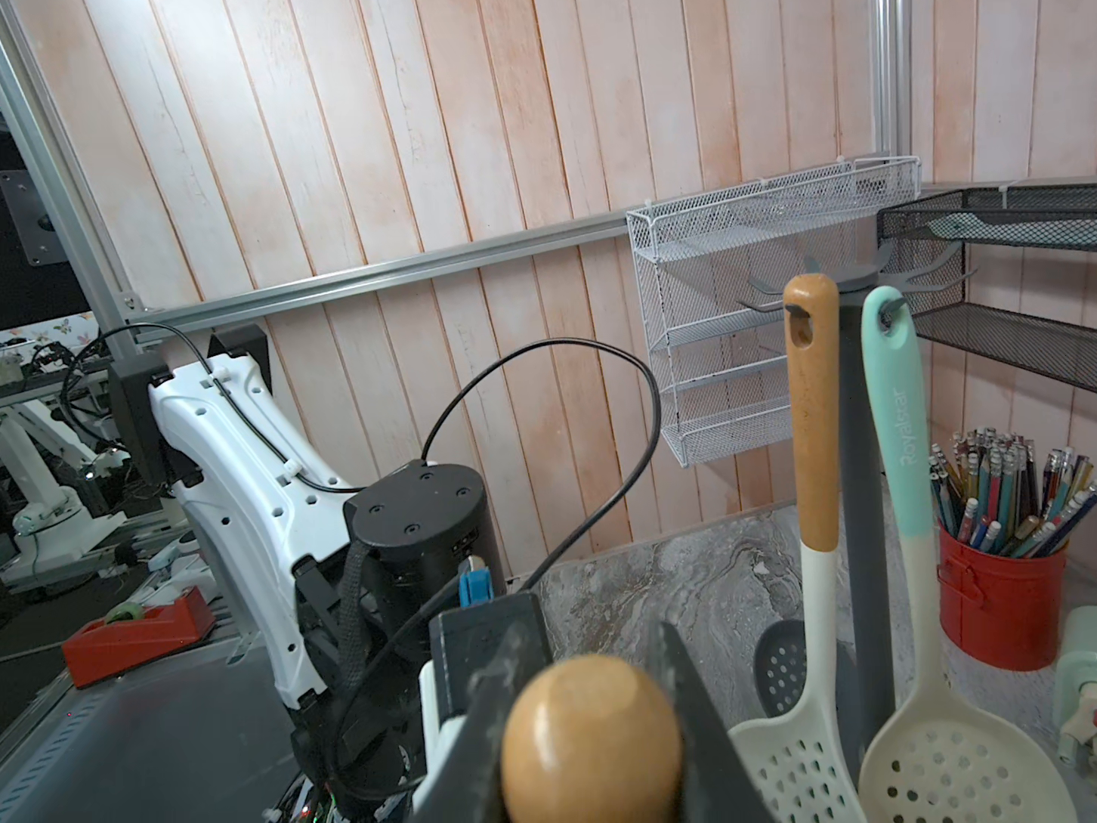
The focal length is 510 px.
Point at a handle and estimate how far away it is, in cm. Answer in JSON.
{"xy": [813, 298], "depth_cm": 20.6}
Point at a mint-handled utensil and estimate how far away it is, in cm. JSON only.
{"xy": [953, 764], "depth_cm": 28.0}
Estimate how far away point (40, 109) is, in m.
0.565
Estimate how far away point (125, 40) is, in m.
0.575
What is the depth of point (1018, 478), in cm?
44.3
